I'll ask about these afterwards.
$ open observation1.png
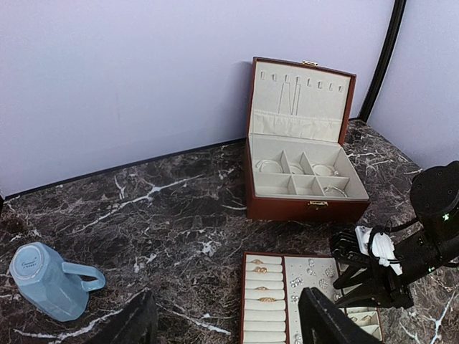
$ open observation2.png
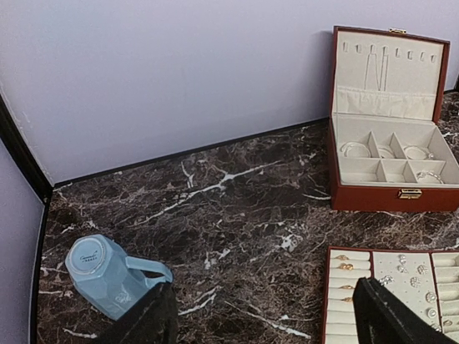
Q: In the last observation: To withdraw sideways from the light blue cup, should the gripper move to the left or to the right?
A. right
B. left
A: A.
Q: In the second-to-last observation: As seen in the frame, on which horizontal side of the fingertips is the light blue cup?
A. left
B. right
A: A.
